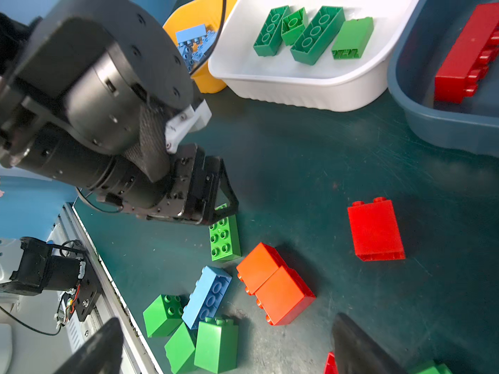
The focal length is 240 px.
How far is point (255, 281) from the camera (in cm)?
23.2
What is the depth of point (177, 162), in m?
0.21
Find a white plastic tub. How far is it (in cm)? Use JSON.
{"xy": [338, 85], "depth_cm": 21.6}
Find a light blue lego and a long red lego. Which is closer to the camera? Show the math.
Light blue lego: pixel (214, 281), depth ≈ 26.5 cm
Long red lego: pixel (473, 51), depth ≈ 18.1 cm
Comparison: 18.1 < 26.5
Closer to the camera: long red lego
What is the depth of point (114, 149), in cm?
15.8
